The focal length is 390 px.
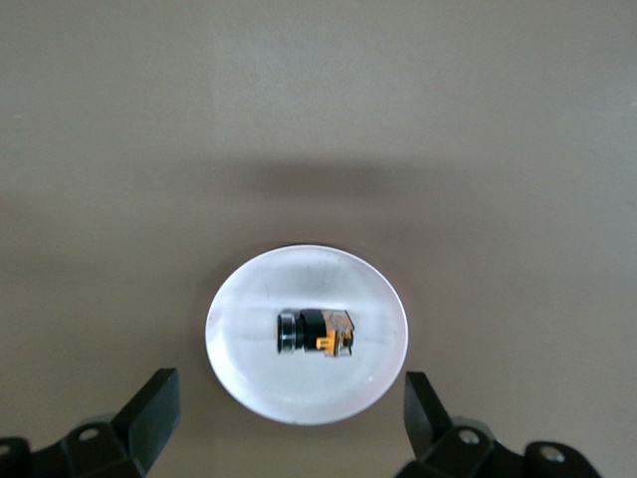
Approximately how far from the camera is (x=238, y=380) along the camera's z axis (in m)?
0.374

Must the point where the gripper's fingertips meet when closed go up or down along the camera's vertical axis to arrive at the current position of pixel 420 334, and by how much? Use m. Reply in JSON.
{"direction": "down", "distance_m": 0.031}

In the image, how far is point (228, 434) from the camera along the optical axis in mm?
404

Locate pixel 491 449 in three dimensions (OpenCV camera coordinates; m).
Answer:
(0.045, 0.055, 0.100)

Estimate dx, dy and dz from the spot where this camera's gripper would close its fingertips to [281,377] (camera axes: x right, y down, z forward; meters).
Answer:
(-0.029, 0.076, 0.218)

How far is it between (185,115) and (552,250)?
34.6 centimetres

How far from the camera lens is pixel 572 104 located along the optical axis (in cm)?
31.7

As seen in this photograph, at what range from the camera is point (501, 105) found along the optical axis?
1.038ft

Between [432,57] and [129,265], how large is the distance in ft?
1.037

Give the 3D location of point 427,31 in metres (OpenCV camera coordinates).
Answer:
(0.084, -0.165, 0.300)

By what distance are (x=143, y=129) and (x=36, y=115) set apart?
87mm

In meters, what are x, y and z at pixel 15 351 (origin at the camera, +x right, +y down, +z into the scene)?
(-0.298, 0.108, 0.372)

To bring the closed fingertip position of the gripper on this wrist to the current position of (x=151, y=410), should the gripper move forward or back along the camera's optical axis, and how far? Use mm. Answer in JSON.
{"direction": "back", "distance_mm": 39}

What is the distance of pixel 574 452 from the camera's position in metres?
0.097

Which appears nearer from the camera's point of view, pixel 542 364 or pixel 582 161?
pixel 582 161

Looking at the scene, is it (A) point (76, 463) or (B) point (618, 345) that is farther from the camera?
(B) point (618, 345)

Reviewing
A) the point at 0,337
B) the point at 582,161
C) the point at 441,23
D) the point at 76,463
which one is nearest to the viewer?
the point at 76,463

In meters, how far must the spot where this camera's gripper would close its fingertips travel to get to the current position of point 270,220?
0.196

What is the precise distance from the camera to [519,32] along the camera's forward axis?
0.989 feet

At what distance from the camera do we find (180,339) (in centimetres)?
37.2

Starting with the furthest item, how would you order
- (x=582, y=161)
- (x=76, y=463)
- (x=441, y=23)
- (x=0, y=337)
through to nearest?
(x=0, y=337)
(x=582, y=161)
(x=441, y=23)
(x=76, y=463)

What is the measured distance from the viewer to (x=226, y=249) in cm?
34.7

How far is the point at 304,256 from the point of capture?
0.343 meters

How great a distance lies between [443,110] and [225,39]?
0.184m

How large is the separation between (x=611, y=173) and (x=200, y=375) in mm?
425

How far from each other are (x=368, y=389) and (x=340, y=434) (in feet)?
0.232

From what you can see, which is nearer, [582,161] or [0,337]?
[582,161]
